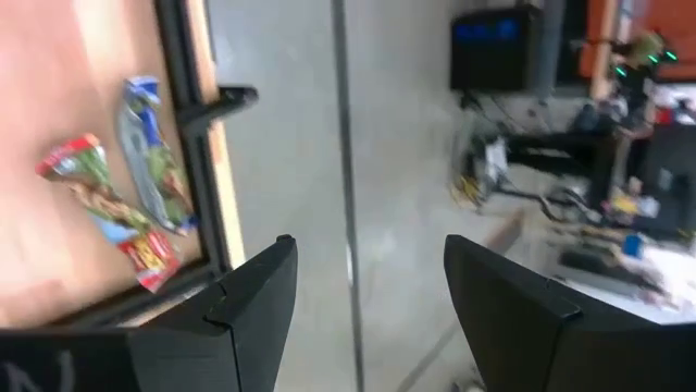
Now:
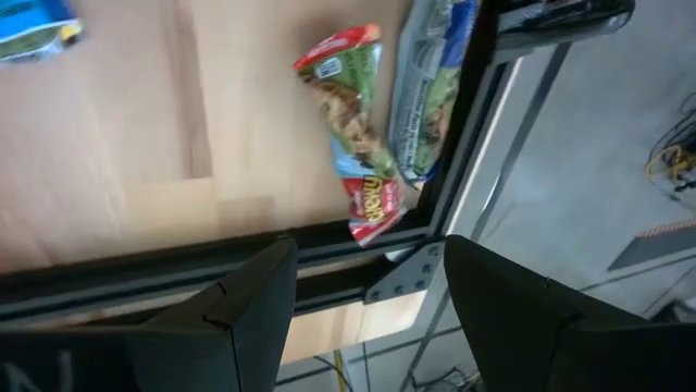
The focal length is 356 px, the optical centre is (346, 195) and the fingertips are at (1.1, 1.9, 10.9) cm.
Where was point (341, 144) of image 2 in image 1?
[98, 215]
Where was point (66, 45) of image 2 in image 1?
out of view
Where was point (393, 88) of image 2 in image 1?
[131, 171]
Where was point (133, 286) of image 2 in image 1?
out of view
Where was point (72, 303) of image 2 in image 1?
out of view
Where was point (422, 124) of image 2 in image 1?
[158, 187]
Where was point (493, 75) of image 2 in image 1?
[196, 147]
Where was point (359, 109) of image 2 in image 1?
[99, 186]
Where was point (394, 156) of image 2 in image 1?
[151, 215]
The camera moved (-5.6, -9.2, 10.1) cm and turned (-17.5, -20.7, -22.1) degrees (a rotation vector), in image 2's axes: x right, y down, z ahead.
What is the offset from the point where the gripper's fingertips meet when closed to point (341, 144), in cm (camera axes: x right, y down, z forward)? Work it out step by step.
In image 1: (98, 215)
Lens distortion: small
With the camera's turn undone = (98, 215) rotated by (17.5, 20.7, 22.1) degrees = (274, 47)
Shift in y = 47 − 144 = -97 px
Pixels from centre = 47 − 195 = -148 px
Depth = (focal length × move down − pixels from centre × move ahead) / shift = (356 × (-9.2) − (-148) × 10.1) / (-97) = (-3275.2 − (-1494.8)) / (-97) = -1780.4 / (-97) = 18.4 cm
Right of the camera = (x − centre x) × depth / focal length = (341 − 346) × 18.4 / 356 = -0.3 cm
Down from the camera = (y − centre y) × depth / focal length = (144 − 195) × 18.4 / 356 = -2.6 cm
From the fingertips = (right, down, depth) − fingertips = (-0.3, -2.6, 18.4) − (1.1, 1.9, 10.9) = (-1.4, -4.5, 7.5) cm
Between the fingers? no
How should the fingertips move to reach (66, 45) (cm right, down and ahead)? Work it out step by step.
In image 1: out of view, so can't triangulate
Depth by eye ≈ 12.7 cm
Right of the camera = (x − centre x) × depth / focal length = (66 − 346) × 12.7 / 356 = -10.0 cm
Down from the camera = (y − centre y) × depth / focal length = (45 − 195) × 12.7 / 356 = -5.4 cm
From the fingertips = (right, down, depth) − fingertips = (-10.0, -5.4, 12.7) − (1.1, 1.9, 10.9) = (-11.1, -7.3, 1.8) cm
Between the fingers? no
